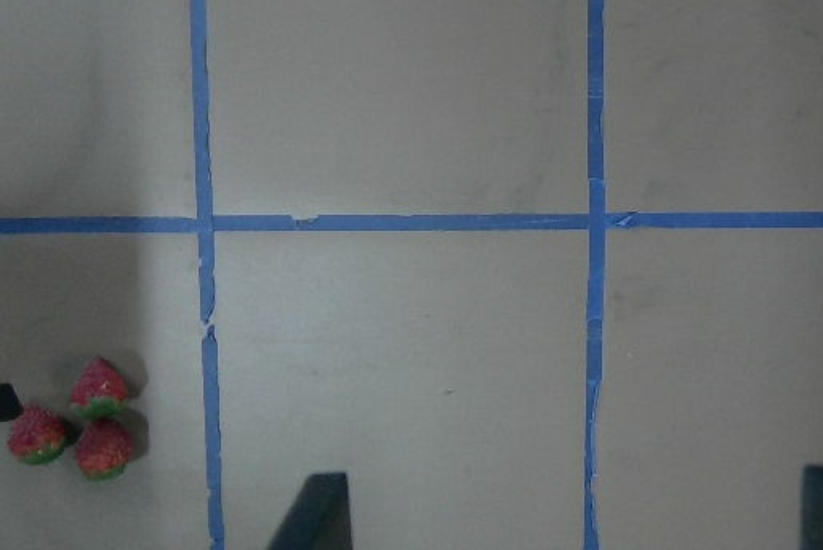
Prompt: How far from the tips of my gripper is the strawberry @ (37, 440)? Tell me briefly.
Response: About 16.8 in straight-line.

